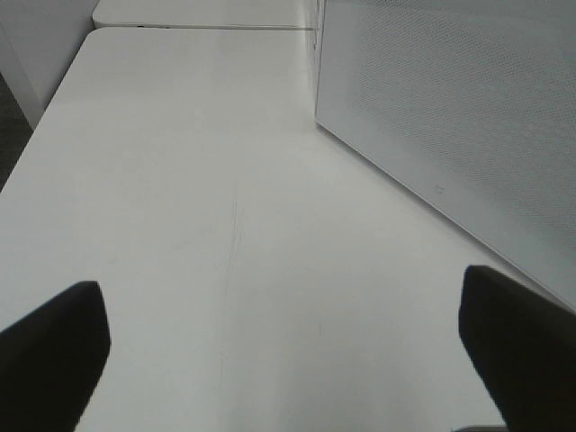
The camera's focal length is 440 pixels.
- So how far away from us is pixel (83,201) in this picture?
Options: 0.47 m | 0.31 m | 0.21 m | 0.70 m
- 0.47 m
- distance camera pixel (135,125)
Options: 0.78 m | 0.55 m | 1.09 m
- 0.55 m
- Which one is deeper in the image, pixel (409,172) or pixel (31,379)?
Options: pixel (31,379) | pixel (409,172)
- pixel (409,172)
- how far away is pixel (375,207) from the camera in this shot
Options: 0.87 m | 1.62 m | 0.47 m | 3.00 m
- 0.47 m
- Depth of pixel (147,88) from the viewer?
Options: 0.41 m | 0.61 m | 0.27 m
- 0.61 m
